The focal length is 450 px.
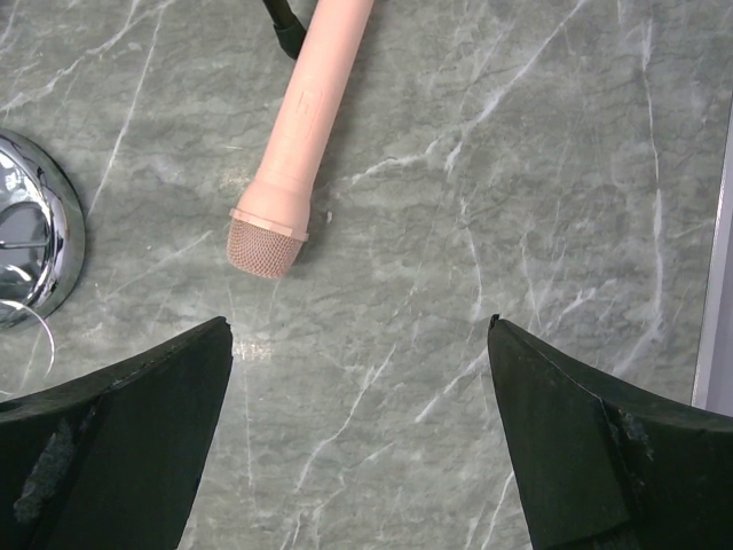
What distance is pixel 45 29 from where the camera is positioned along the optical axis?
30.4cm

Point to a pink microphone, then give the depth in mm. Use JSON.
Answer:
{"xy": [300, 138], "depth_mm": 269}

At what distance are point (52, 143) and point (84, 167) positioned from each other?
2.8 cm

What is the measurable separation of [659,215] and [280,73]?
0.894 feet

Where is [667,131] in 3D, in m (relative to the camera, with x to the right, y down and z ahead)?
(0.194, -0.094, 0.296)

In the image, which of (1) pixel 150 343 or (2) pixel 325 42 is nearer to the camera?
(2) pixel 325 42

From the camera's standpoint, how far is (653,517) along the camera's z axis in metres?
0.064

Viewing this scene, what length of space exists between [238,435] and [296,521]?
0.254ft

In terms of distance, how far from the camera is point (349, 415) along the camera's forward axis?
322 mm

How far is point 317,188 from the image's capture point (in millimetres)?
308

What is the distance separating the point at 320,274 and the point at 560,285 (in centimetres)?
16.5

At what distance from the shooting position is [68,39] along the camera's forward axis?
0.304 m

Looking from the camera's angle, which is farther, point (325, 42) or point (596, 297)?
point (596, 297)

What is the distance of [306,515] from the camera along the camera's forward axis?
0.331 m

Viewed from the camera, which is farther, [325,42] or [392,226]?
[392,226]

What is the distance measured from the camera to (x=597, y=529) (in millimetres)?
77

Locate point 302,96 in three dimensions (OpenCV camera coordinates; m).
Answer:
(-0.043, -0.105, 0.268)

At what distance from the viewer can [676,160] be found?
298 mm
